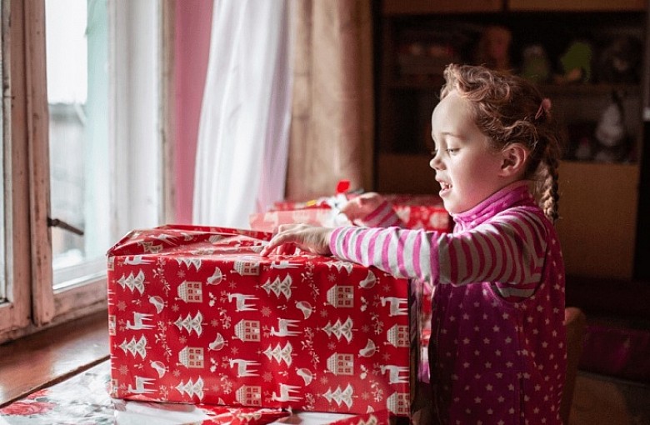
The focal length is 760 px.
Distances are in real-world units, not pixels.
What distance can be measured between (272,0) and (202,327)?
1183mm

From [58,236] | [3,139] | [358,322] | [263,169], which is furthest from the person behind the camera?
[263,169]

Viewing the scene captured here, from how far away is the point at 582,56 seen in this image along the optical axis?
8.77 ft

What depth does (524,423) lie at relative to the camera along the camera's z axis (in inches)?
40.0

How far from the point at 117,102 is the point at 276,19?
46 centimetres

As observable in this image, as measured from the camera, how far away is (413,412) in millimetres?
984

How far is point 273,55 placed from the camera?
193 centimetres

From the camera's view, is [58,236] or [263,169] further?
[263,169]

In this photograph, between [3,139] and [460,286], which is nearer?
[460,286]

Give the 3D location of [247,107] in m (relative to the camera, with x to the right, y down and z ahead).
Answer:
(-0.19, -0.25, 1.85)

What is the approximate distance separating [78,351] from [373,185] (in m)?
1.58

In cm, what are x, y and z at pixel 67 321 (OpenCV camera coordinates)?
(-51, 22, 151)

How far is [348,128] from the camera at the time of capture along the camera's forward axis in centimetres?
221

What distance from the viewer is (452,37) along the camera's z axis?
269cm

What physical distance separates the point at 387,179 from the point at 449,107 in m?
1.70

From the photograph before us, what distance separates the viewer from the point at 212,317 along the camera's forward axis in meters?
0.94

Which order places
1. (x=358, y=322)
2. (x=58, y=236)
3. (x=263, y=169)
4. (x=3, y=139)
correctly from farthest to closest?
1. (x=263, y=169)
2. (x=58, y=236)
3. (x=3, y=139)
4. (x=358, y=322)

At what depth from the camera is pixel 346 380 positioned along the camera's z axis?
0.93 metres

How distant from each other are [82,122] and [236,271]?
0.95 meters

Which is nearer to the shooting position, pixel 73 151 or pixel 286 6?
pixel 73 151

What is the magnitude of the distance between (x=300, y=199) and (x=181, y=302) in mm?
1154

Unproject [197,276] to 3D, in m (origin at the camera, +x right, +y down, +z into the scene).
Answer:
(-0.16, 0.08, 0.93)

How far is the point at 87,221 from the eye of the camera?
5.73 feet
